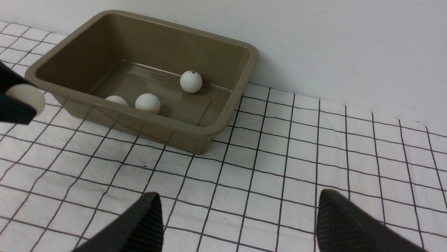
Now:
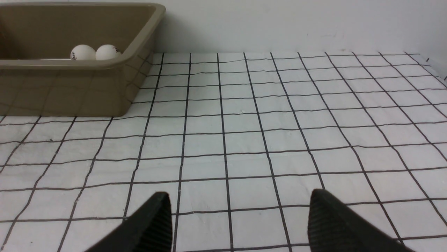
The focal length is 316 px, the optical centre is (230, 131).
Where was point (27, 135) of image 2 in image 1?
[127, 156]
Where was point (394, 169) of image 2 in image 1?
out of view
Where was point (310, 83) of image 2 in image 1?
[374, 158]
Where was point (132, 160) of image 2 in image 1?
[205, 208]
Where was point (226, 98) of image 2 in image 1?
[291, 157]
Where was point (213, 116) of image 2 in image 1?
[276, 175]
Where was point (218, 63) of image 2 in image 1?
[293, 107]
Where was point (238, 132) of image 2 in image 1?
[295, 202]
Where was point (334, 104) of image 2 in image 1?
[389, 193]
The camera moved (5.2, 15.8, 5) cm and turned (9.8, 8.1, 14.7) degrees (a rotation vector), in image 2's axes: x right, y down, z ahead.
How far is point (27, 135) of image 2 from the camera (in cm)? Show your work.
Match in image 1: (127, 156)
Lens distortion: small
With the camera's turn undone = (127, 156) rotated by (-9.8, -8.1, -14.7) degrees = (88, 249)
Shift in y = 249 - 135 = 114 px
Pixels from centre = 249 - 131 = 118 px
Depth = (focal length * move down - pixels from centre * move ahead) / shift = (316 * 15.8 - 118 * 5) / 114 = (4992.8 - 590) / 114 = 4402.8 / 114 = 38.6 cm
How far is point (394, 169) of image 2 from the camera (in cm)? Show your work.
Match in image 1: out of view, so can't triangulate
Estimated depth: about 34.0 cm
